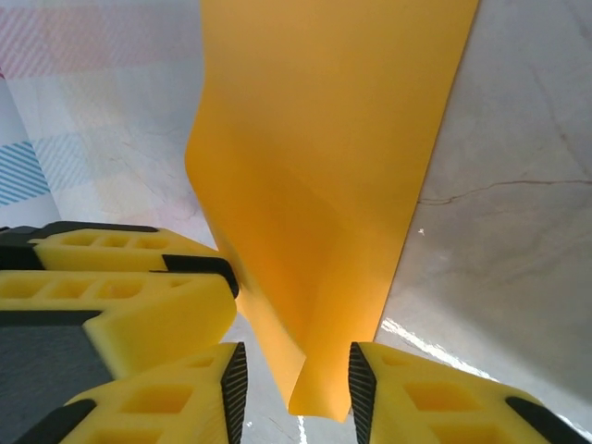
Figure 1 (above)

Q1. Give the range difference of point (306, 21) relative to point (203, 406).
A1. Approximately 0.036 m

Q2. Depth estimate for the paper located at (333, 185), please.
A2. Approximately 0.111 m

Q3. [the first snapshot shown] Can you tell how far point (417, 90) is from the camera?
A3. Approximately 0.081 m

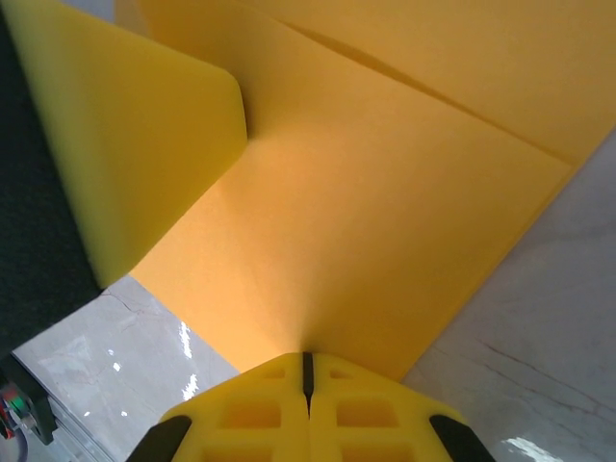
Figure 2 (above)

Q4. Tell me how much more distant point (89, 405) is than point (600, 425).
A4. Approximately 0.165 m

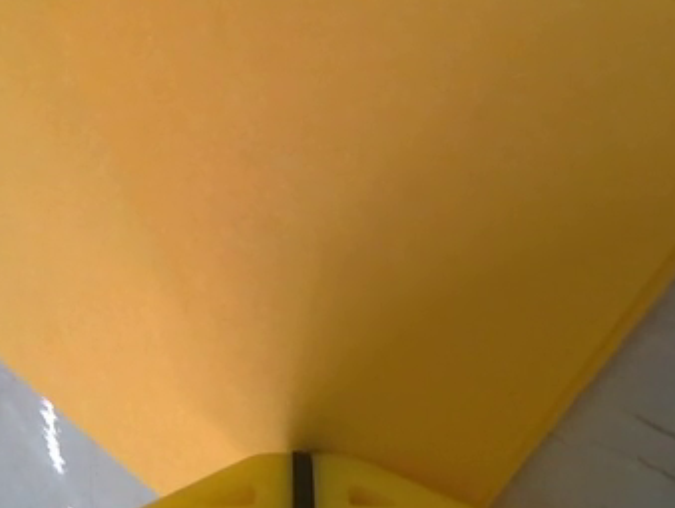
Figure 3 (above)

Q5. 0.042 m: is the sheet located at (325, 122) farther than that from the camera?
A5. Yes

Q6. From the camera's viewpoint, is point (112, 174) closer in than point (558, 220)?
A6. No

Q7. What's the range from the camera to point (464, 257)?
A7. Approximately 0.070 m

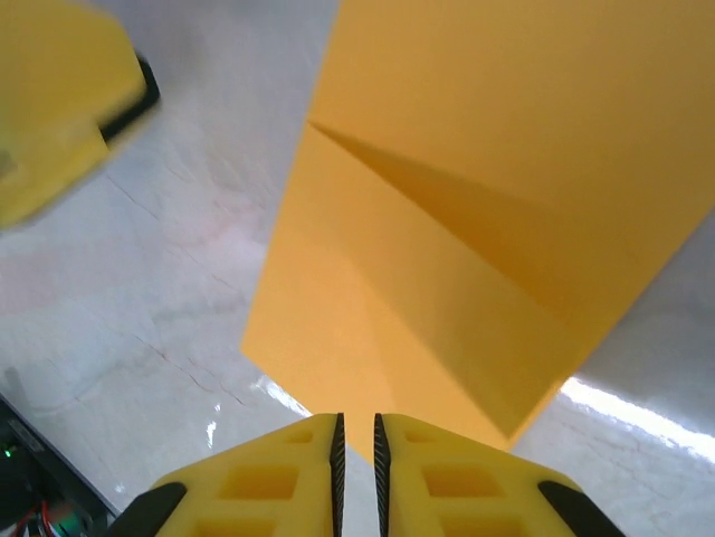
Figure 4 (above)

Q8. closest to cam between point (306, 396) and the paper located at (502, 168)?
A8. The paper located at (502, 168)

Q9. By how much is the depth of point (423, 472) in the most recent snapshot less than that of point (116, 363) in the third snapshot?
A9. 0.038 m

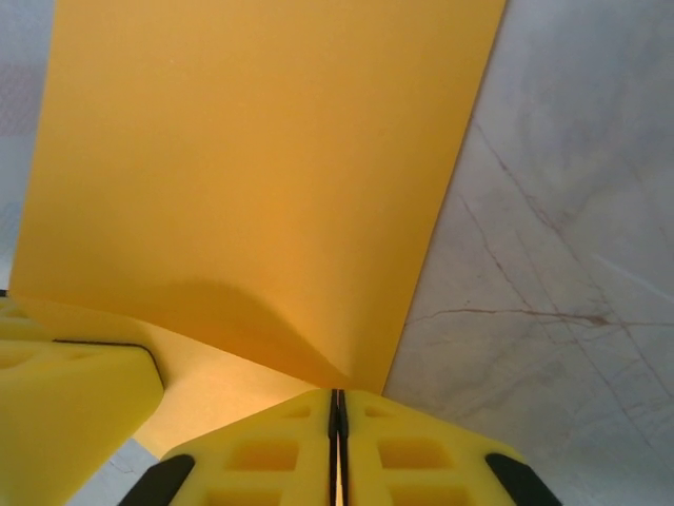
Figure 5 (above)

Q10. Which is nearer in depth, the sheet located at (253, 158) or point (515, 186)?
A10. Point (515, 186)

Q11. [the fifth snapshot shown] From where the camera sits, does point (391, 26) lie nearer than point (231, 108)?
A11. Yes

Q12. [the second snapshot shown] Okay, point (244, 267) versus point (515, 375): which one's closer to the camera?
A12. Point (515, 375)

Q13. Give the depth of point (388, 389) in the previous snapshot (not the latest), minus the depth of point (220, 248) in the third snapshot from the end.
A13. 0.052 m

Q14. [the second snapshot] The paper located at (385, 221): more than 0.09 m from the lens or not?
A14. No

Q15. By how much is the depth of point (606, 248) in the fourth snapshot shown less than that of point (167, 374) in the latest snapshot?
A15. 0.034 m

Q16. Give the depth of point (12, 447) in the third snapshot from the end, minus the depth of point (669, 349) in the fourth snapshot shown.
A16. 0.042 m

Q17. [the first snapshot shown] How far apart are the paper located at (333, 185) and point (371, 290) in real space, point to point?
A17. Approximately 0.036 m

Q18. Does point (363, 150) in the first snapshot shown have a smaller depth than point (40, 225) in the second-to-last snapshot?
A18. Yes

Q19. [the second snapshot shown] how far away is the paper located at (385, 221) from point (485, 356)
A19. Approximately 0.030 m

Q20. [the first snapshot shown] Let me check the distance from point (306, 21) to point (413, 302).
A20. Approximately 0.084 m

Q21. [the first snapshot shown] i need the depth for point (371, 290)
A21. Approximately 0.116 m

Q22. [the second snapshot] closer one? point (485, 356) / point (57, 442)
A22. Point (485, 356)

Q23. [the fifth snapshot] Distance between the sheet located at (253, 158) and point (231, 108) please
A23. Approximately 0.012 m

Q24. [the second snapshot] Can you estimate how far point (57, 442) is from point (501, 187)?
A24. Approximately 0.394 m

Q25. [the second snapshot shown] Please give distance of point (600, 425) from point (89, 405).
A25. Approximately 0.253 m

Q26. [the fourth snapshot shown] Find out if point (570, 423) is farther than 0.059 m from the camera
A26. Yes

